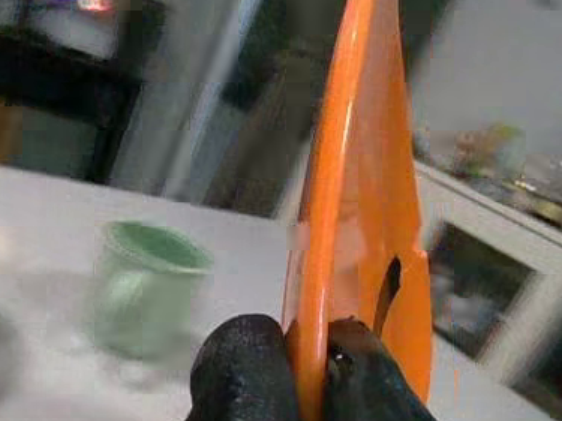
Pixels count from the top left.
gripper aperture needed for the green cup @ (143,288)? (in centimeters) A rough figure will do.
7
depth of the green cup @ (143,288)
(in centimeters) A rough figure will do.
44
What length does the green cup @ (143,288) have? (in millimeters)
111
